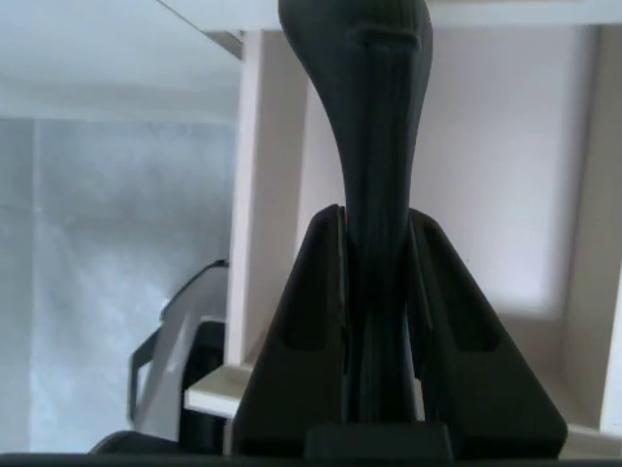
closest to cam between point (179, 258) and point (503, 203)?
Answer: point (503, 203)
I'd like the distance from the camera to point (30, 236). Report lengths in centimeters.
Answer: ~118.6 cm
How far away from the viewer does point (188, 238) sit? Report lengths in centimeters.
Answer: ~107.8 cm
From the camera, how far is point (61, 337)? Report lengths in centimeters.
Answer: ~122.4 cm
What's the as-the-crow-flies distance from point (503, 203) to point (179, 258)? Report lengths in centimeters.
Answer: ~83.2 cm
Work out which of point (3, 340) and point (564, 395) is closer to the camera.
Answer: point (564, 395)
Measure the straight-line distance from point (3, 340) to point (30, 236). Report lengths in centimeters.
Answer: ~27.6 cm
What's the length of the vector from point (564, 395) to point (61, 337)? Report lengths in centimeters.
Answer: ~125.5 cm
